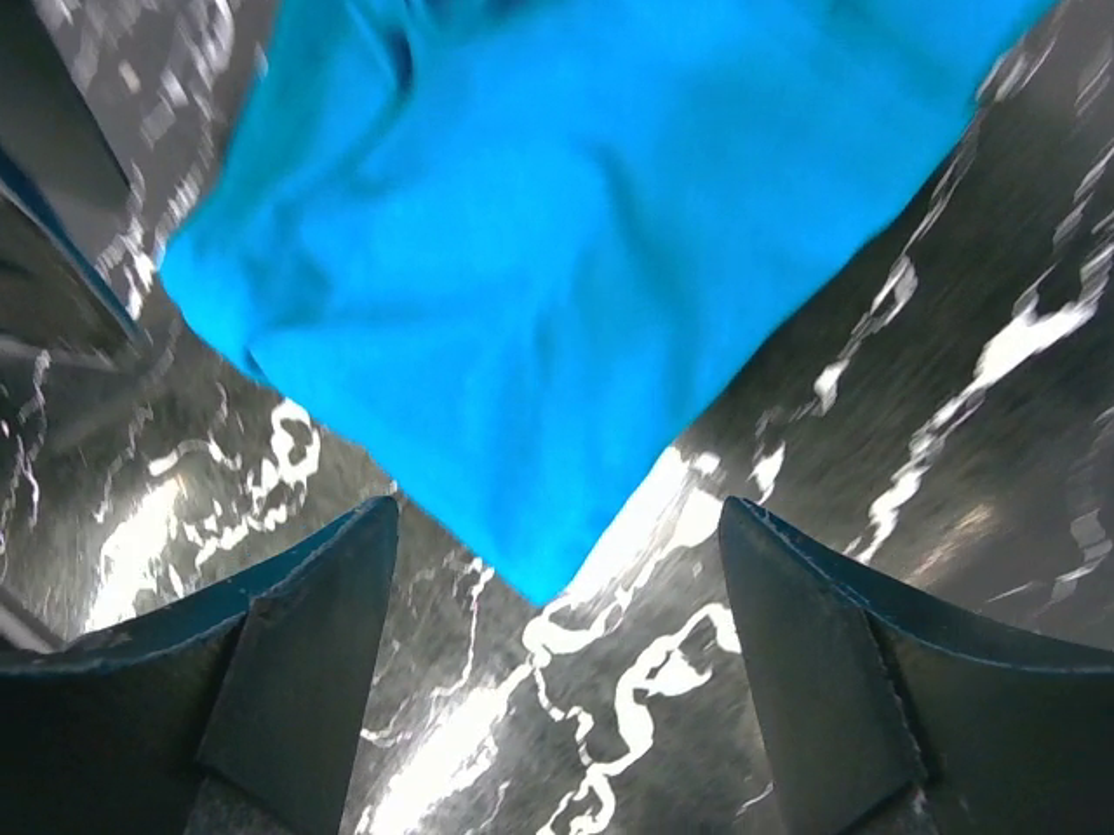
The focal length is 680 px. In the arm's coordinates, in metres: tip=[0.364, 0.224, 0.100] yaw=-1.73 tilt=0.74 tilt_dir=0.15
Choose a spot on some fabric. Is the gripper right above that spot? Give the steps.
Fabric: at (500, 233)
Spot straight below the gripper: (614, 453)
Gap right in the image ≈ -0.037 m
Gap up in the image ≈ 0.066 m
Image right, in the arm's axes = (cos(yaw), sin(yaw)) = (cos(-1.73), sin(-1.73)) = (-0.159, -0.987)
Image up, in the arm's axes = (-sin(yaw), cos(yaw)) = (0.987, -0.159)
Move = gap right × image right + gap up × image up = -0.037 × (-0.159, -0.987) + 0.066 × (0.987, -0.159) = (0.071, 0.026) m
Target = tip + move = (0.364, 0.224) + (0.071, 0.026) = (0.435, 0.250) m
Length of the move = √(0.071² + 0.026²) = 0.076 m
Lined up (within 0.02 m)? 0.076 ≥ 0.02, so no
